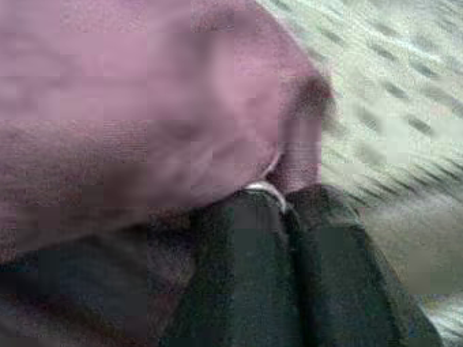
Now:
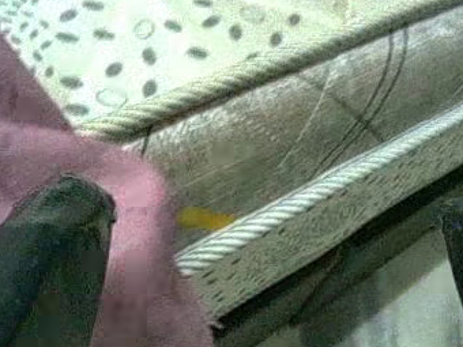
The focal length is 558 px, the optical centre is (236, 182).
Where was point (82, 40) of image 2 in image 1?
hidden
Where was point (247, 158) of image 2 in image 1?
[454, 253]
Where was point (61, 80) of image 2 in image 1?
hidden
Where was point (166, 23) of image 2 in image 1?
[386, 85]
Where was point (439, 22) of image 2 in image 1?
out of view
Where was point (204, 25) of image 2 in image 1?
[426, 93]
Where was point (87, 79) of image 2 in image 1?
hidden
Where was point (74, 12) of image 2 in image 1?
hidden
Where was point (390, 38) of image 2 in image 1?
out of view
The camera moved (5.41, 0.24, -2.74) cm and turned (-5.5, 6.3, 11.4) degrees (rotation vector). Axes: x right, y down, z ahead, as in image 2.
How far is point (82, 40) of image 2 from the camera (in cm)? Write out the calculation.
Same point in image 1: hidden, so can't triangulate
Depth by eye ~ 22.6 cm
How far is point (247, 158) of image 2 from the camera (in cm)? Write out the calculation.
Same point in image 1: (454, 253)
Lens distortion: small
Corrected for the turn = (454, 253) rotated by (5.5, -6.3, -11.4) degrees = (390, 161)
Shift in x = 390 - 247 = 143 px
Pixels from centre = 390 - 236 = 154 px
Depth = (focal length * move right - pixels from centre * move ahead) / shift = (558 * 5.41 - 154 * (-2.74)) / 143 = (3018.78 - (-421.96)) / 143 = 3440.74 / 143 = 24.1 cm
